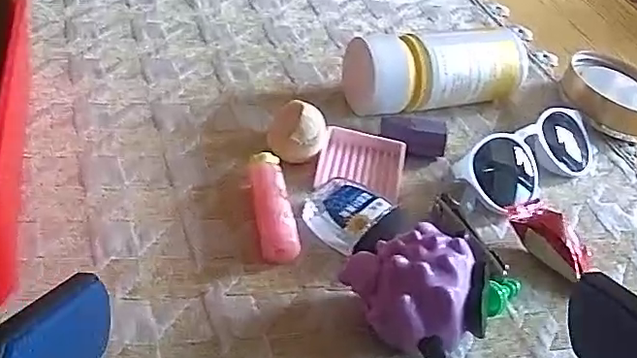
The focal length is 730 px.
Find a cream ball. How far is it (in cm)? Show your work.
Position in the image: (301, 129)
Opposite edges: (276, 154), (320, 110)
Size in pixels = sqrt((320 - 276)^2 + (154 - 110)^2) = 62 px
Actual size: about 3.2 cm
Depth = focal length * actual size / size in pixels = 730 * 3.2 / 62 = 37.7 cm
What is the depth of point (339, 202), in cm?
33.2
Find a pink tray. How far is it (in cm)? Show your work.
Position in the image: (364, 161)
Opposite edges: (320, 154), (401, 170)
Size in pixels = sqrt((401 - 320)^2 + (170 - 154)^2) = 83 px
Actual size: about 4.3 cm
Depth = focal length * actual size / size in pixels = 730 * 4.3 / 83 = 37.8 cm
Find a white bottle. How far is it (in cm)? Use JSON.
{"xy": [436, 69], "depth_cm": 40.7}
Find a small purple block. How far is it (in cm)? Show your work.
Position in the image: (414, 134)
Opposite edges: (380, 134), (446, 137)
Size in pixels = sqrt((446 - 380)^2 + (137 - 134)^2) = 66 px
Actual size: about 3.6 cm
Depth = focal length * actual size / size in pixels = 730 * 3.6 / 66 = 39.8 cm
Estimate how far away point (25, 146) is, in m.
0.34
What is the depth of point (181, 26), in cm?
46.6
